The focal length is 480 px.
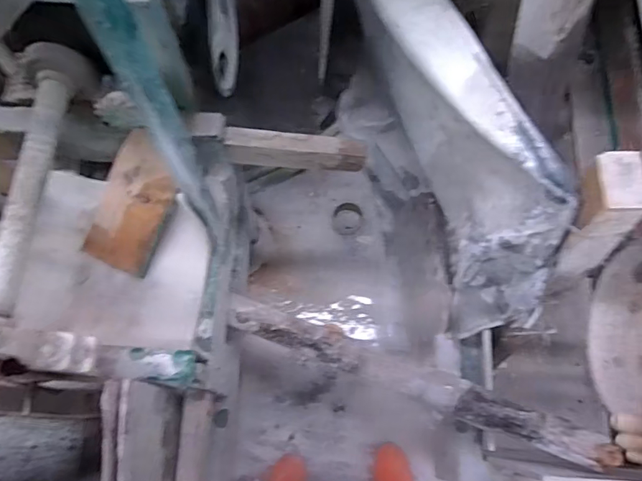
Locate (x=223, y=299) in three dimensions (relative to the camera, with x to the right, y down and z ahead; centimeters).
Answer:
(-18.9, 11.6, 92.8)

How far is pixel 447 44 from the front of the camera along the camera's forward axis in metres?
0.744

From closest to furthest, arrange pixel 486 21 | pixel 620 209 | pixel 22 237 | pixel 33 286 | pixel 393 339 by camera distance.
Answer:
pixel 620 209
pixel 22 237
pixel 33 286
pixel 393 339
pixel 486 21

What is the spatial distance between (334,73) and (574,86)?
789 mm

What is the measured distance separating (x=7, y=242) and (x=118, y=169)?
24.6 cm

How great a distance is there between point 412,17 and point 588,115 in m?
0.398

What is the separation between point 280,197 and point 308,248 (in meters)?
0.165

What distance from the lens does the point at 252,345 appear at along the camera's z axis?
1.162 meters

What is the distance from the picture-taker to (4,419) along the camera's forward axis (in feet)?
1.616

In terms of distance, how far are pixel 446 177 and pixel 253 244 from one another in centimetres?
52.9

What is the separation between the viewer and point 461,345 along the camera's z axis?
103.3cm

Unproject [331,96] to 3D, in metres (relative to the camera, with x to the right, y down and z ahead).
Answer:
(0.034, -0.441, 1.533)

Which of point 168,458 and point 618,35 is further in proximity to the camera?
point 618,35

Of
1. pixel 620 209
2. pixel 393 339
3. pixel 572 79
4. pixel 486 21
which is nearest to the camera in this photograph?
pixel 620 209

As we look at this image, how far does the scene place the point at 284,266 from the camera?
1311 millimetres

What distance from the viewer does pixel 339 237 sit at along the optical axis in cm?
134.9

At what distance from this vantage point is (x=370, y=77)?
137.0 cm

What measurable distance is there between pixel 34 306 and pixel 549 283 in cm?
86.2

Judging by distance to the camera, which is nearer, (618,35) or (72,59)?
(72,59)

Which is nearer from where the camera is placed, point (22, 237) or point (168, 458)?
point (22, 237)

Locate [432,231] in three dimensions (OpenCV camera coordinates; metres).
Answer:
(0.265, -0.018, 1.147)

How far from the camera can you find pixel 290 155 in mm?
944

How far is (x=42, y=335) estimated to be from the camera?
25.27 inches
